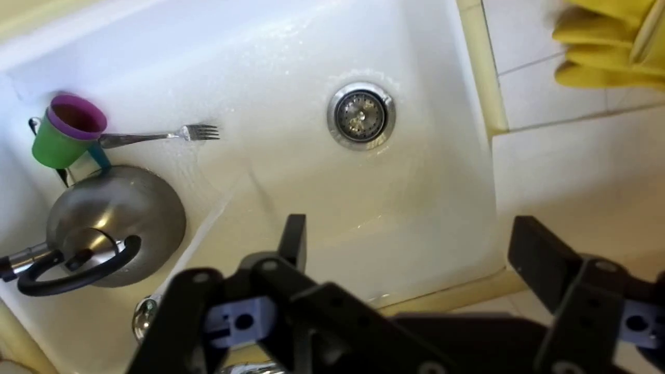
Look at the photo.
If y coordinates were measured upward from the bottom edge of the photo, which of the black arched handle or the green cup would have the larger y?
the green cup
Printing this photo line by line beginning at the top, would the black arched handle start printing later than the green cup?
yes
